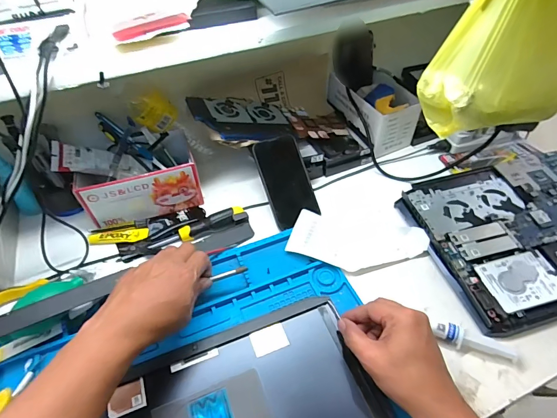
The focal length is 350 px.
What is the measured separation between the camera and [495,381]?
0.406 meters

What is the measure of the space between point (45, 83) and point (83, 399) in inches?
11.87

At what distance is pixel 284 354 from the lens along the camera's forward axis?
0.426 meters

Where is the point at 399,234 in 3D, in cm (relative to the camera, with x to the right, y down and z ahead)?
(18.9, 4.0, 55.3)

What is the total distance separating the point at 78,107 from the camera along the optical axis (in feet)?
1.874

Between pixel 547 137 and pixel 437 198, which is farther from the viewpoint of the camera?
pixel 547 137

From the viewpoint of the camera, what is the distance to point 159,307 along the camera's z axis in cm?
37.2

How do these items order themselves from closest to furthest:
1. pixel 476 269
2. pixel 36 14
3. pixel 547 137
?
1. pixel 36 14
2. pixel 476 269
3. pixel 547 137

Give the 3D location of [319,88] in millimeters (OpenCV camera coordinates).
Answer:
(80, -233, 685)

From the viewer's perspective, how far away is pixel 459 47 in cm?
37.6

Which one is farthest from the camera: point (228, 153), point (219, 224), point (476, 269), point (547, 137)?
point (547, 137)

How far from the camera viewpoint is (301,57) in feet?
2.151

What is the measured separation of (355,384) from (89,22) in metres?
0.510

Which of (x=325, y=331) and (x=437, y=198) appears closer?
(x=325, y=331)

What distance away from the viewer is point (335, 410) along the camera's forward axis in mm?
386

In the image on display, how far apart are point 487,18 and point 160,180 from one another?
17.97 inches

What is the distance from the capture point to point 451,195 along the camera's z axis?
0.575m

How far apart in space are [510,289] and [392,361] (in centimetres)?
21.7

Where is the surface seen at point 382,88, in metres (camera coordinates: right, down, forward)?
(0.201, -0.232, 0.680)

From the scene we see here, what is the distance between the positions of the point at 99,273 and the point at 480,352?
20.38 inches

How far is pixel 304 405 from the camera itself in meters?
0.392

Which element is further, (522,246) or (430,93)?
(522,246)

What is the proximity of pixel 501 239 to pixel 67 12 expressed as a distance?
2.044 feet
